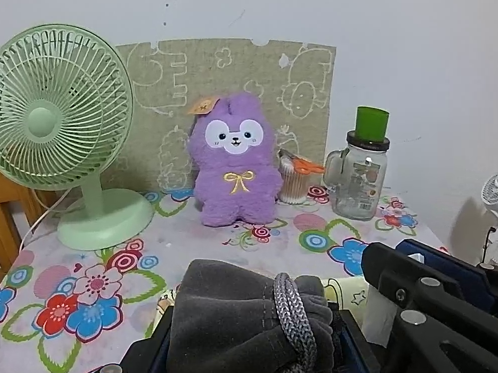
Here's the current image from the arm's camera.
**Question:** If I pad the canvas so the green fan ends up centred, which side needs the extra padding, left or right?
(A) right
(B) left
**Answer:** (B)

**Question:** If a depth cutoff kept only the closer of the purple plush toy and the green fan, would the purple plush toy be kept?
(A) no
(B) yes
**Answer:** (A)

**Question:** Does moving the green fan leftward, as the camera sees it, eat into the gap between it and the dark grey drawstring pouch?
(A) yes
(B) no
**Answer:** (B)

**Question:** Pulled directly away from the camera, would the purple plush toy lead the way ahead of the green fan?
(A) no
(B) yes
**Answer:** (B)

